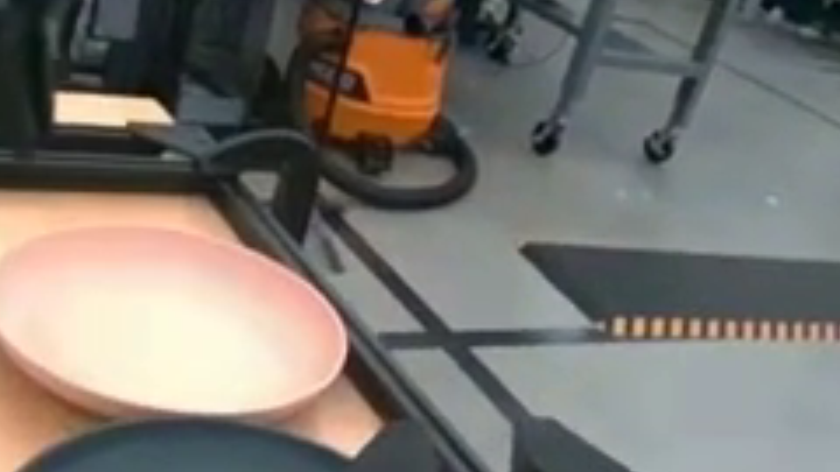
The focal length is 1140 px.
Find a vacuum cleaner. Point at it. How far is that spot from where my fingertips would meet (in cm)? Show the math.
Where the fingertips would meet: at (463, 460), depth ≈ 10.9 cm
Vacuum cleaner: at (369, 57), depth ≈ 316.6 cm
Ahead = object depth - fingertip depth = 316.6 - 10.9 = 305.7 cm
Right of the fingertips ≈ 3.3 cm
Down from the fingertips ≈ -60.3 cm
Total distance = √(ahead² + right² + down²) = √(305.7² + 3.3² + (-60.3)²) = 311.6 cm
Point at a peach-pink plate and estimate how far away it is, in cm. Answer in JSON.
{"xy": [159, 319], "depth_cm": 62.5}
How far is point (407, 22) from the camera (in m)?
3.230
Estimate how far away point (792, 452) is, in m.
2.432
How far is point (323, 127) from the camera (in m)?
3.175
